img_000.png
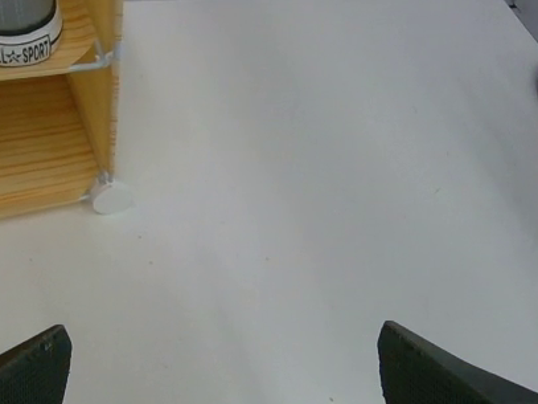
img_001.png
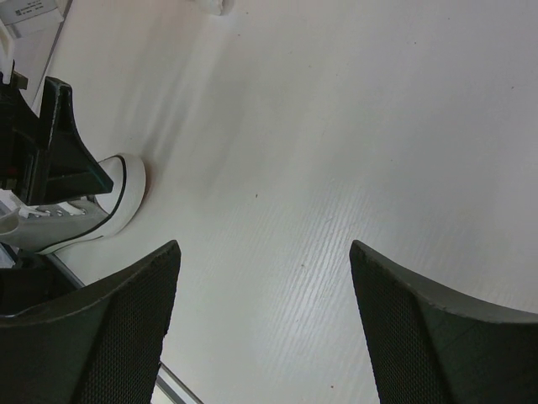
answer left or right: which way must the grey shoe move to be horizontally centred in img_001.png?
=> Right.
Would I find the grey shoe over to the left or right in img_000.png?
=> Left.
